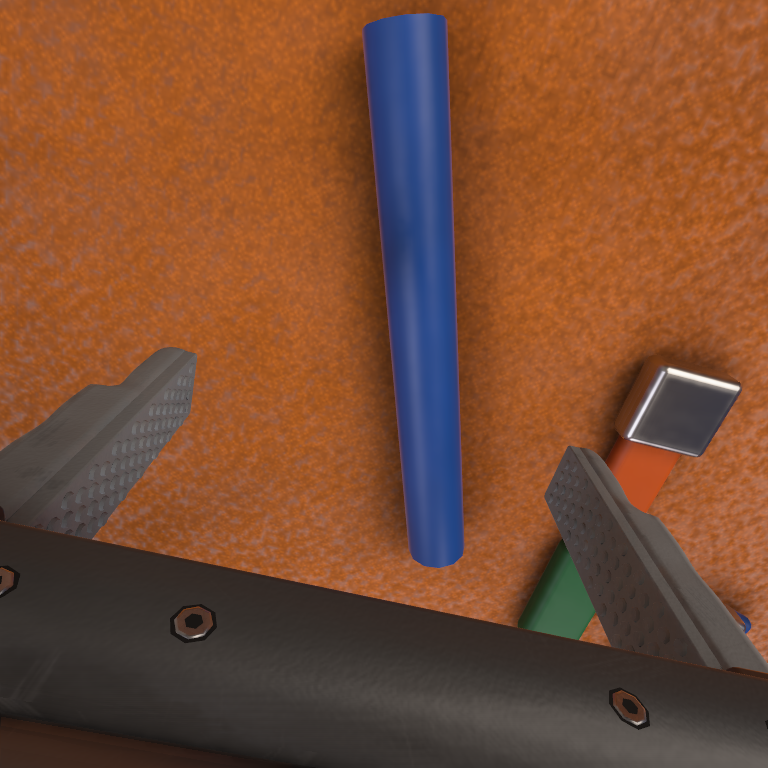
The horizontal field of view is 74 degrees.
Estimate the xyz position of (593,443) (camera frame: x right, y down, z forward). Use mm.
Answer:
(102, 29, 247)

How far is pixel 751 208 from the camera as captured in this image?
20.2cm

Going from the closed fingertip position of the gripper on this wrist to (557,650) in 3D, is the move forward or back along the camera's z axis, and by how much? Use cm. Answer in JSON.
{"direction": "back", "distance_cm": 8.8}

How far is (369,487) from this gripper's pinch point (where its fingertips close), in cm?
11.4

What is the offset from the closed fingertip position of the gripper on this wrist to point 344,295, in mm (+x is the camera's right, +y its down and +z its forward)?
(-16, -51, 66)

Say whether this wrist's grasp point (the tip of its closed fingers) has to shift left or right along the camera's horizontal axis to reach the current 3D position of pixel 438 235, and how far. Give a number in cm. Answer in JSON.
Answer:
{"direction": "right", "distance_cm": 2.0}

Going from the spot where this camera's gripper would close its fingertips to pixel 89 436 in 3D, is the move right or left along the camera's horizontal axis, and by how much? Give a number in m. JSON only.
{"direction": "left", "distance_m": 0.055}

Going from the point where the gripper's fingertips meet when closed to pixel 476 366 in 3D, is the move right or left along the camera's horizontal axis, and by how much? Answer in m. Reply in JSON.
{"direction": "right", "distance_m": 0.043}

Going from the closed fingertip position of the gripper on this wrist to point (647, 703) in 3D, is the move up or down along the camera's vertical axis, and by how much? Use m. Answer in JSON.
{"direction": "down", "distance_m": 0.024}

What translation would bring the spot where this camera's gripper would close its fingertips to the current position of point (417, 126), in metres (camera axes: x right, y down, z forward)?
(0.012, -0.098, 0.014)

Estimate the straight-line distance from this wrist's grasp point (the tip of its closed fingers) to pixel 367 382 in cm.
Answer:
8.4

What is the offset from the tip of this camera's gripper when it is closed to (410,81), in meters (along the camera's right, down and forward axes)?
(0.009, -0.109, 0.009)

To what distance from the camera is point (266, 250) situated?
210 millimetres

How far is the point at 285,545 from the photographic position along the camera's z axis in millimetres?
275

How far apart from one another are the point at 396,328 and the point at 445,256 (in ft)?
0.109

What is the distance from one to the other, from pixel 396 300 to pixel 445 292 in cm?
1.9

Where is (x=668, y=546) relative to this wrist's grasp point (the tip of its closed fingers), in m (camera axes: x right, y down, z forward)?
(0.065, 0.024, -0.036)

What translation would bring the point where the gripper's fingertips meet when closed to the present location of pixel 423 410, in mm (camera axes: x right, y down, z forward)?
(17, -2, 58)

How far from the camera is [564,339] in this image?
225 millimetres

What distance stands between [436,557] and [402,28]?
0.689 feet
